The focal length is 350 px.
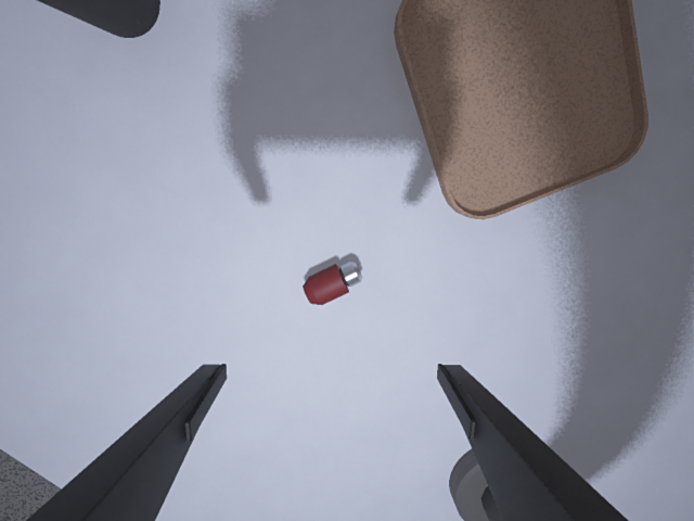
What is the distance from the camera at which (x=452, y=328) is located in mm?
296

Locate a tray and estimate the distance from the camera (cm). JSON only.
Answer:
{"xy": [522, 94], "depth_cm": 24.9}

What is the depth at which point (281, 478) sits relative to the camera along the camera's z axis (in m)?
0.323

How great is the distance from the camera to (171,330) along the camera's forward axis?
0.280 metres

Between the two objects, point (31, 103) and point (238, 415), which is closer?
point (31, 103)

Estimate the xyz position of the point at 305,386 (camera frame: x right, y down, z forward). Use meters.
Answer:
(-0.036, 0.109, 0.301)

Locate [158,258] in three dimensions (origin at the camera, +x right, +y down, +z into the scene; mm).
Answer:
(-143, -1, 265)

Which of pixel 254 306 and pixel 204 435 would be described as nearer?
pixel 254 306

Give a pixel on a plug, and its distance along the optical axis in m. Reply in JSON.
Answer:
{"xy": [331, 282], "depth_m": 0.253}

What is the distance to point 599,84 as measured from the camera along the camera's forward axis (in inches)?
9.87

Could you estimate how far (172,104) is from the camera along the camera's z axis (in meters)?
0.239

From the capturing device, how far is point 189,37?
0.752 ft

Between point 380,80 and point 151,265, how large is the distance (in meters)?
0.216

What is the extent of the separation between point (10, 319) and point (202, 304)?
5.73 inches

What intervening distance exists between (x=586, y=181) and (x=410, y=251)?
146 millimetres

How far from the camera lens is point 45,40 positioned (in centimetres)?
22.4

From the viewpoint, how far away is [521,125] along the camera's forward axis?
254 millimetres

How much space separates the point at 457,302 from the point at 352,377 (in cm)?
10.9

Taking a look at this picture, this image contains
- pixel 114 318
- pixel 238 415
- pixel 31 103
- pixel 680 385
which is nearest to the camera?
pixel 31 103
